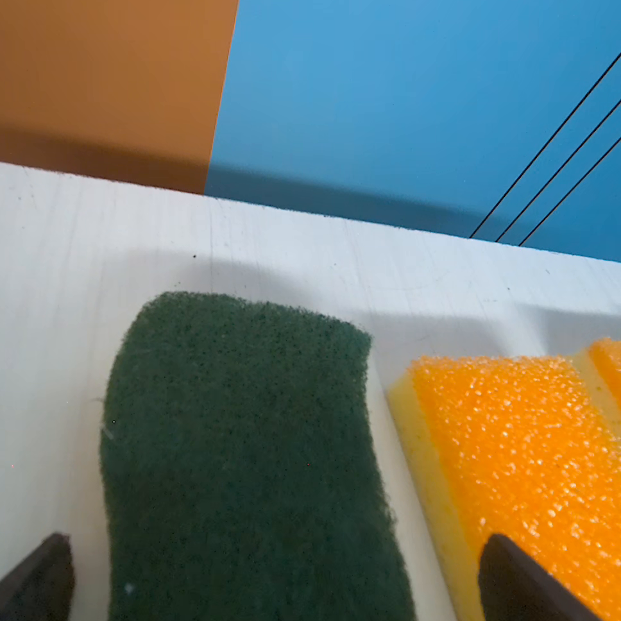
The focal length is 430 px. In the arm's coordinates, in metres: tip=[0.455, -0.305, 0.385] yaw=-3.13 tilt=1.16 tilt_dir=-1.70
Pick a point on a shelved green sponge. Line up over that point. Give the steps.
Shelved green sponge: pixel (237, 471)
Spot straight below the gripper: (248, 581)
Gap right in the picture ≈ -0.010 m
Gap up in the picture ≈ 0.016 m
Picture right, in the arm's axes = (cos(yaw), sin(yaw)) = (cos(-3.13), sin(-3.13)) = (-1.000, -0.012)
Picture up, in the arm's axes = (-sin(yaw), cos(yaw)) = (0.012, -1.000)
Move = gap right · picture right + gap up · picture up = -0.010 · (-1.000, -0.012) + 0.016 · (0.012, -1.000) = (0.010, -0.016) m
Target = tip + move = (0.455, -0.305) + (0.010, -0.016) = (0.465, -0.321) m
Length of the move = √(0.010² + (-0.016)²) = 0.019 m
Lined up before moving (within 0.02 m)? 0.019 < 0.02, so yes
